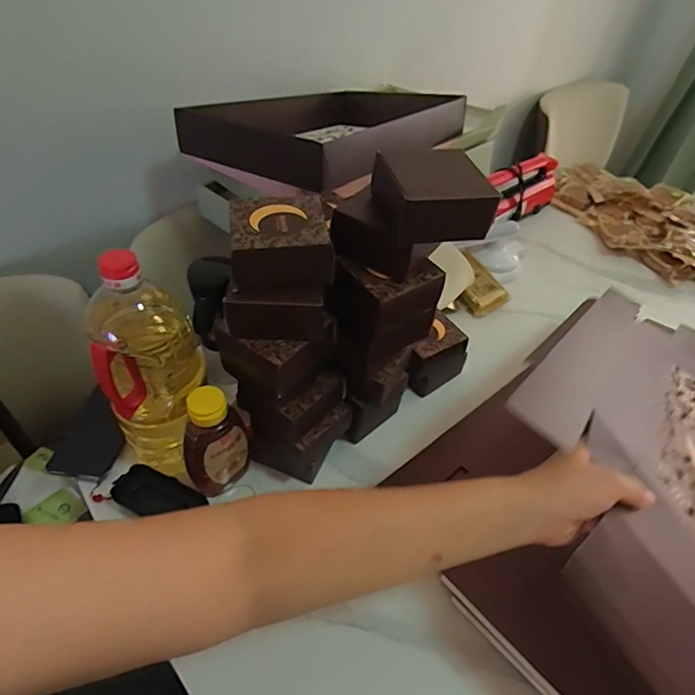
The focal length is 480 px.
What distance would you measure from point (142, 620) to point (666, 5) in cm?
221.7

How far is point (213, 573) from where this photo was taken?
304mm

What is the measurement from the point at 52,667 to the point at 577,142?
1.795 metres

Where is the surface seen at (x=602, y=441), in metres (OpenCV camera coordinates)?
(0.220, 0.080, 0.416)

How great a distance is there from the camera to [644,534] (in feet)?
1.291

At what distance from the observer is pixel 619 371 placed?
723 millimetres

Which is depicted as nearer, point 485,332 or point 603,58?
point 485,332

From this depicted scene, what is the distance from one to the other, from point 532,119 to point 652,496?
1.363 m

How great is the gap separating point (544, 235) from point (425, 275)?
2.175ft

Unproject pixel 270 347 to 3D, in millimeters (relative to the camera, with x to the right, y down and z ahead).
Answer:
(-73, 0, 460)

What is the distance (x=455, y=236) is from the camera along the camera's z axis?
44.2 centimetres

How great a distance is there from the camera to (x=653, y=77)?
1.744 meters

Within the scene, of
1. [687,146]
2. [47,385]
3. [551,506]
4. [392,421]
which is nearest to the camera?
[551,506]

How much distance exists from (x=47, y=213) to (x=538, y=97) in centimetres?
132.4

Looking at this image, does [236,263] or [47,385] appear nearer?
[236,263]

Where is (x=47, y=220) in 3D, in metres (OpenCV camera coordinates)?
(-0.467, -0.198, 0.754)

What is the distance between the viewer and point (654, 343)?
749 mm

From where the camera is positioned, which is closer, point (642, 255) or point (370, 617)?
point (370, 617)

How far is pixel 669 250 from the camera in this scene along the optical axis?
3.149ft

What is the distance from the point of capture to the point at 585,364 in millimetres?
738

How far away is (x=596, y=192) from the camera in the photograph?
3.699 ft

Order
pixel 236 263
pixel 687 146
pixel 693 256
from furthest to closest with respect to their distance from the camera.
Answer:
pixel 687 146 > pixel 693 256 > pixel 236 263

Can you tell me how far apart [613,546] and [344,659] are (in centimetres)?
29.2
